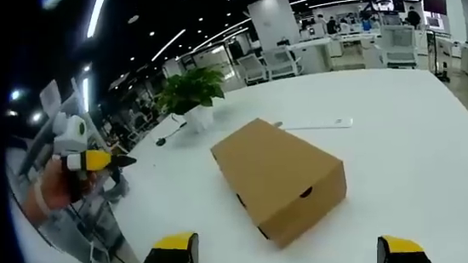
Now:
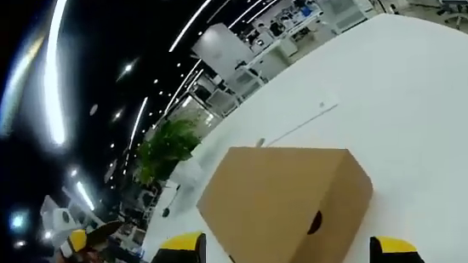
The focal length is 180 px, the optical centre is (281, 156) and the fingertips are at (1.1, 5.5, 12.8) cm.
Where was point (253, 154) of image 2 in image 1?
[273, 132]
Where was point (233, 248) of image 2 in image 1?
[240, 187]
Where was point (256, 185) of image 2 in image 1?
[272, 155]
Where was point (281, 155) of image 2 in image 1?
[294, 143]
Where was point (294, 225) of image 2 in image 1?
[291, 188]
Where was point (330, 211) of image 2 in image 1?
[315, 192]
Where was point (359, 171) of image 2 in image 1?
[342, 179]
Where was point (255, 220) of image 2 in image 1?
[265, 177]
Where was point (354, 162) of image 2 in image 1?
[342, 172]
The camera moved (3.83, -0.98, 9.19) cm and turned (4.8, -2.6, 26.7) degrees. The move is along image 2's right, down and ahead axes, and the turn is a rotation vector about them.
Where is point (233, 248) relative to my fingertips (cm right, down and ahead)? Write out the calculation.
Match in image 1: (240, 187)
Lens distortion: too large to triangulate
Depth ≈ 18.3 cm
Right of the camera ≈ -5.5 cm
Down from the camera ≈ 10.5 cm
From the fingertips = (right, down, depth) - fingertips = (-5.5, 10.5, 18.3) - (1.1, 5.5, 12.8) = (-6.6, 5.0, 5.5) cm
Between the fingers? no
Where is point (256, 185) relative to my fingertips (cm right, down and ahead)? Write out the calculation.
Match in image 1: (272, 155)
Lens distortion: small
Corrected for the turn = (272, 155) rotated by (-4.8, 2.6, -26.7) degrees = (284, 172)
Disparity in x = 284 - 256 = 28 px
Pixels from centre = 284 - 281 = 3 px
Depth = (focal length · move right - pixels from centre · move ahead) / disparity = (180 · 3.83 - 3 · 9.19) / 28 = (689.4 - 27.57) / 28 = 661.83 / 28 = 23.6 cm
Right of the camera = (x - centre x) · depth / focal length = (256 - 281) · 23.6 / 180 = -3.3 cm
Down from the camera = (y - centre y) · depth / focal length = (185 - 156) · 23.6 / 180 = 3.8 cm
From the fingertips = (right, down, depth) - fingertips = (-3.3, 3.8, 23.6) - (1.1, 5.5, 12.8) = (-4.4, -1.7, 10.8) cm
Between the fingers? no
